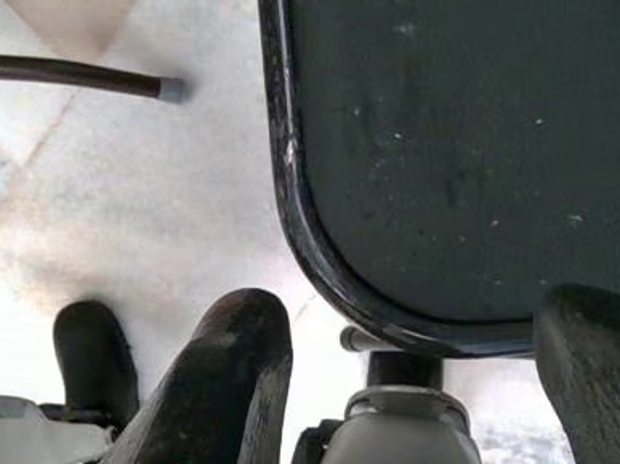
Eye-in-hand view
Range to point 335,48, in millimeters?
Roughly 231 mm.

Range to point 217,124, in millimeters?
Roughly 666 mm.

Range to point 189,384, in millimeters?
Roughly 69 mm.

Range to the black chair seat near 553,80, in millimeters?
Roughly 220 mm.

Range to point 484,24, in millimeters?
Roughly 224 mm.

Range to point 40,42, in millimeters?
Roughly 700 mm.

